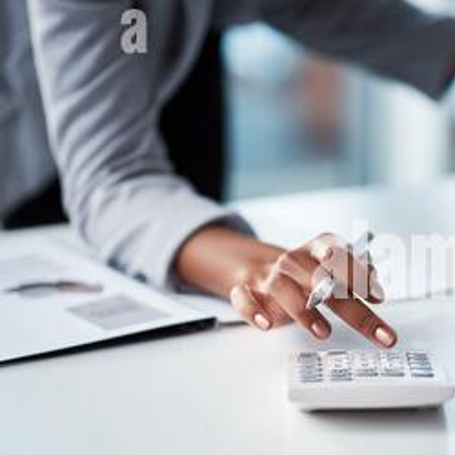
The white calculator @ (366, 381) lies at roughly 1.16 meters from the camera.
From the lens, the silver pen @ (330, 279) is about 1.25 meters away.
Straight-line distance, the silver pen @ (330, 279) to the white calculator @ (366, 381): 0.11 meters.
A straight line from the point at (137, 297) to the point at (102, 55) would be 0.21 meters long.
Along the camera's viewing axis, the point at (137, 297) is 1.36 meters out.
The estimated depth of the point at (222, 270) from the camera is 1.35 meters.
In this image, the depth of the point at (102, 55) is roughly 1.44 meters.
